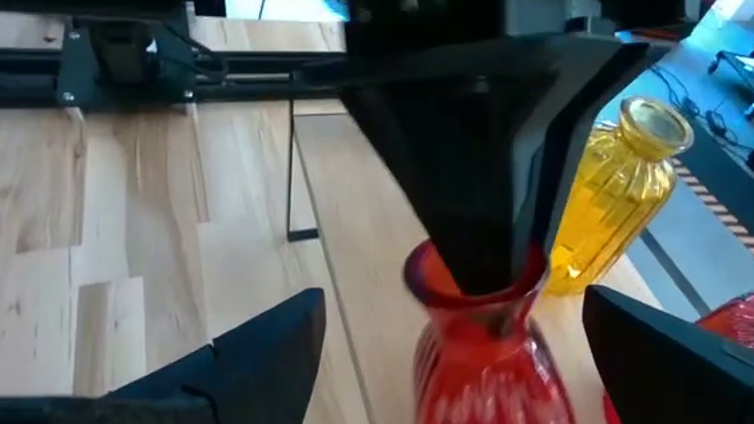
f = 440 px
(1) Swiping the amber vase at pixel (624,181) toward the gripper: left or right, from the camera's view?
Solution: left
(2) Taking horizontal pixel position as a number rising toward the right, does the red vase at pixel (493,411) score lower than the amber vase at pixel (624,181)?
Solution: yes
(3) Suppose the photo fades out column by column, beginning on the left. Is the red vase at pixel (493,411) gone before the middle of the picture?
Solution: no
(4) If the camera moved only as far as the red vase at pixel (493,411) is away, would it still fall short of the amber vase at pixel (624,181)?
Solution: yes
